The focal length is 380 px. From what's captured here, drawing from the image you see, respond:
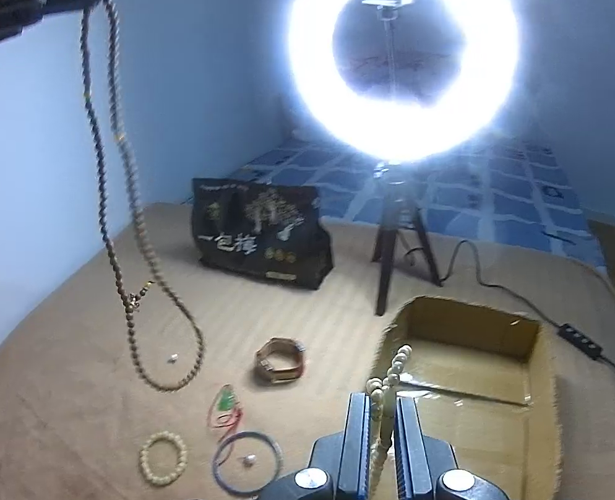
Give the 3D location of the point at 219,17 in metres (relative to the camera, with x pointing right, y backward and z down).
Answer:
(-0.275, -0.921, -0.663)

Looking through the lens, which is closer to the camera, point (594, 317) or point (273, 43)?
point (594, 317)

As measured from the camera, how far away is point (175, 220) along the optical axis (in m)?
0.807

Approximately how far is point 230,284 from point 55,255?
0.398m

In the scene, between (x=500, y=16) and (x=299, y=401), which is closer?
(x=500, y=16)

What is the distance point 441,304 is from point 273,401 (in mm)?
223

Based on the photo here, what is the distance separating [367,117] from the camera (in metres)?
0.450

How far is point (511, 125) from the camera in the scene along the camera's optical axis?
1.447 metres

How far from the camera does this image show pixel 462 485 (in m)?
0.063

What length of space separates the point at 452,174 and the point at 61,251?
99.1 cm

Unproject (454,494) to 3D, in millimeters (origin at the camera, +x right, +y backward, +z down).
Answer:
(28, -61, 49)

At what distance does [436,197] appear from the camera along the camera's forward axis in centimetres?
86.6

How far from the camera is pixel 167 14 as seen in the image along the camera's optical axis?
75.7 cm

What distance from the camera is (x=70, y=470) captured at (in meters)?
0.323

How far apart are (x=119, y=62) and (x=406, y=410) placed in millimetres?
872

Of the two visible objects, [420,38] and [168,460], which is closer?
[168,460]

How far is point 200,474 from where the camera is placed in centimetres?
32.1

